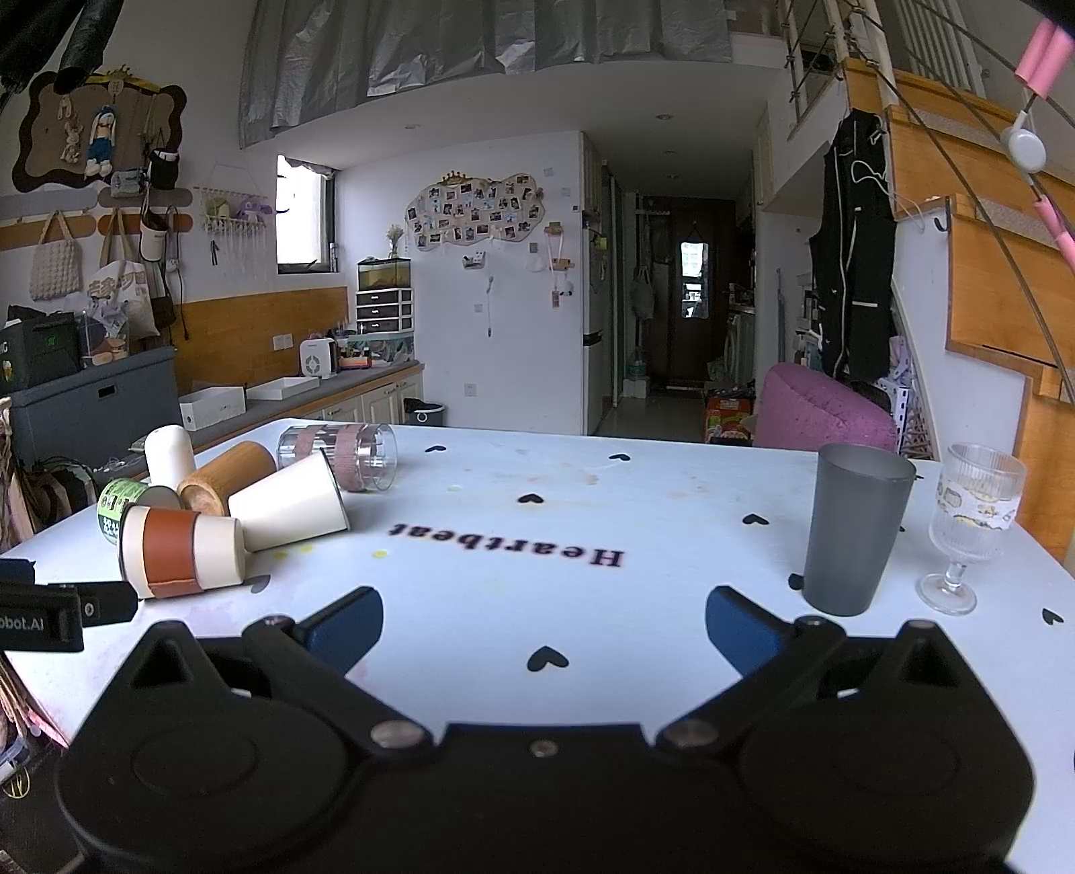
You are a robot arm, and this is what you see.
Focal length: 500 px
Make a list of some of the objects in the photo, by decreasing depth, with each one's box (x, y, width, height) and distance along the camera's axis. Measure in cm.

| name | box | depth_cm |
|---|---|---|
| white box | [621, 377, 28, 22] | 440.5 |
| black trash bin | [403, 398, 42, 29] | 308.5 |
| white box | [247, 376, 73, 25] | 216.1 |
| white box | [179, 387, 67, 44] | 172.3 |
| pink sofa | [753, 363, 144, 89] | 107.5 |
| black jacket | [810, 110, 86, 272] | 93.8 |
| clear glass cup | [277, 422, 121, 70] | 51.2 |
| white cup | [144, 425, 52, 66] | 44.1 |
| white cup | [228, 450, 121, 101] | 40.7 |
| brown and white cup | [119, 504, 127, 95] | 29.8 |
| dark gray cup | [803, 444, 113, 172] | 27.9 |

